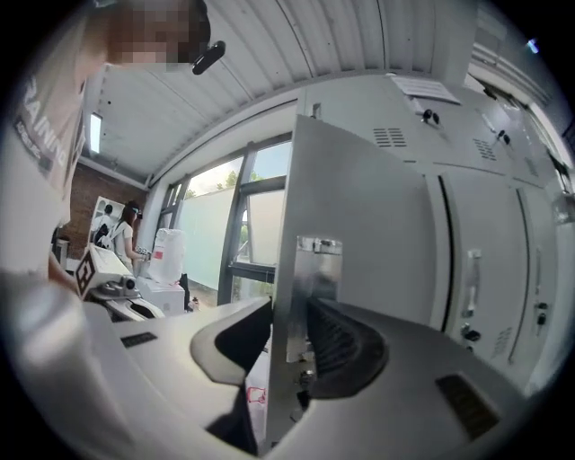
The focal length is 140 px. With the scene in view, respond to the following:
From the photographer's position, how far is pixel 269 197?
1.334 m

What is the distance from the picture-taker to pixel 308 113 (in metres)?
0.327

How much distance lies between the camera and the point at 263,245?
1251 mm

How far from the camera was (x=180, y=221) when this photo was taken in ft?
6.432

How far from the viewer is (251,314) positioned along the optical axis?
0.253 ft

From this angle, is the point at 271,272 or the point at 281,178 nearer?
the point at 271,272

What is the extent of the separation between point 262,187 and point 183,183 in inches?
82.30

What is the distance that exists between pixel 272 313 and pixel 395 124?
426 millimetres

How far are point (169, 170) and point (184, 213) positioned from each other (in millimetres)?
1229

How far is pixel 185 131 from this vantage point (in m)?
1.532

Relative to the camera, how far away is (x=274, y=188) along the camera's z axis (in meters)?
1.287

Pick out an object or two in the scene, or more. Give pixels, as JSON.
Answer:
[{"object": "door", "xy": [359, 216]}]

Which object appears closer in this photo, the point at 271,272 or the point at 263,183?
the point at 271,272

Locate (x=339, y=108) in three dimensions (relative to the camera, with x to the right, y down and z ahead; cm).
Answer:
(14.0, -34.3, 28.9)

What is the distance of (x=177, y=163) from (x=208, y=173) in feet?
2.814

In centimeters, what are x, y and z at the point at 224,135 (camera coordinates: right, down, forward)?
(-83.0, -122.5, 142.3)

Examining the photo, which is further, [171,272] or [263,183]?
[263,183]

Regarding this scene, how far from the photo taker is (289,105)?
1.076m
